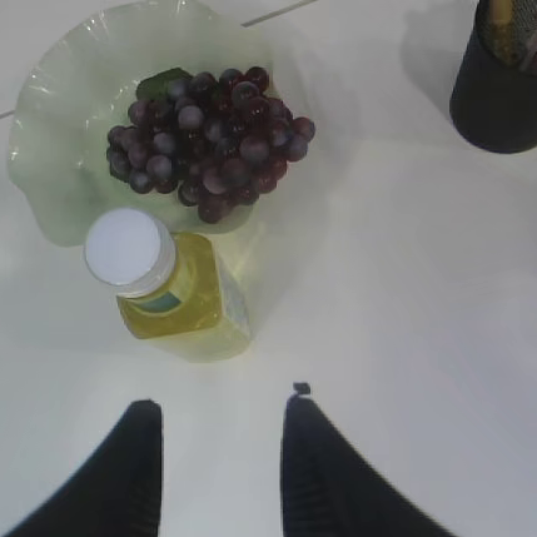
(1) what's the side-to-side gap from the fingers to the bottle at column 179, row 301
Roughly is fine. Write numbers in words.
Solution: Left by two centimetres
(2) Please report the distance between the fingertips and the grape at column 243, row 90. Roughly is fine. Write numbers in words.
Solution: Thirty-four centimetres
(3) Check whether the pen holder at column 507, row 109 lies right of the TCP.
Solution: Yes
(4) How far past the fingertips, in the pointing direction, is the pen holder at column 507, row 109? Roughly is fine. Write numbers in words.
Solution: Thirty-two centimetres
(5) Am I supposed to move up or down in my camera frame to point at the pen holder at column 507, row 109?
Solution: Up
